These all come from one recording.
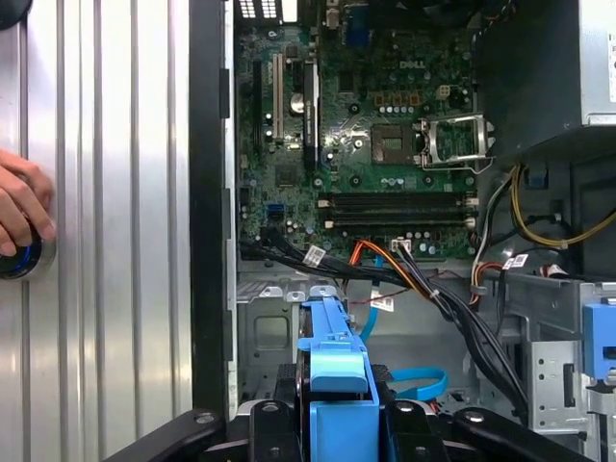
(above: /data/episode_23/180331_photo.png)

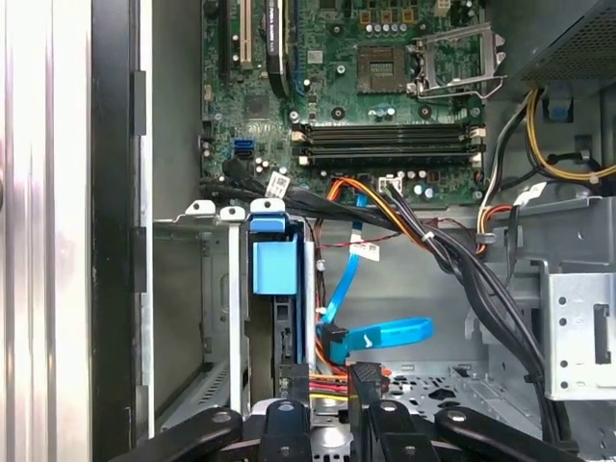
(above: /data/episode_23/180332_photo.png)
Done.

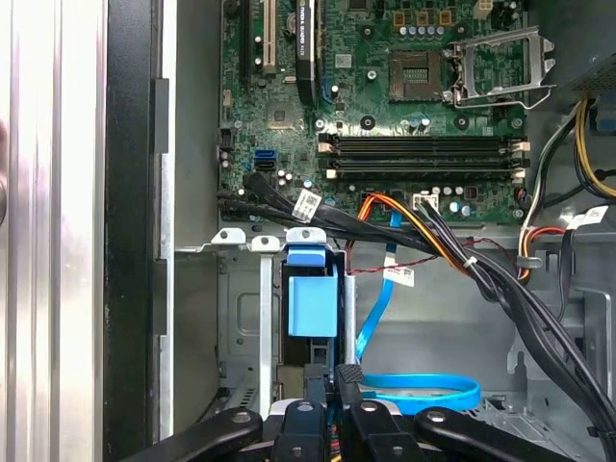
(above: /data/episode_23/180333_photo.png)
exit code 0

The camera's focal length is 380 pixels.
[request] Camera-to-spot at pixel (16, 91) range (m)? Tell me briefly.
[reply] Estimated at 0.340 m.
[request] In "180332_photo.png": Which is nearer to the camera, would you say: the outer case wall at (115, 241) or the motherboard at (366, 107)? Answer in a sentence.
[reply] The outer case wall is closer.
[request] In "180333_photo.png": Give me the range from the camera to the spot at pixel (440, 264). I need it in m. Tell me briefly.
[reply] 0.320 m.
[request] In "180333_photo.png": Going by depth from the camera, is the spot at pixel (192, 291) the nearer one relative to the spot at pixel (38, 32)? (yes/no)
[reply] yes
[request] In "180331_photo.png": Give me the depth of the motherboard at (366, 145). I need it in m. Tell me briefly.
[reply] Estimated at 0.393 m.
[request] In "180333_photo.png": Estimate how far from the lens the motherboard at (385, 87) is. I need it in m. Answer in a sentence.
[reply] The depth is 0.307 m.
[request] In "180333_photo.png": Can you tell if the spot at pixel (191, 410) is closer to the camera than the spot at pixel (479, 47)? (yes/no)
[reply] yes
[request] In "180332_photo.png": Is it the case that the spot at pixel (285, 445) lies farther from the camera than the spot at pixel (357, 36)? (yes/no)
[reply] no
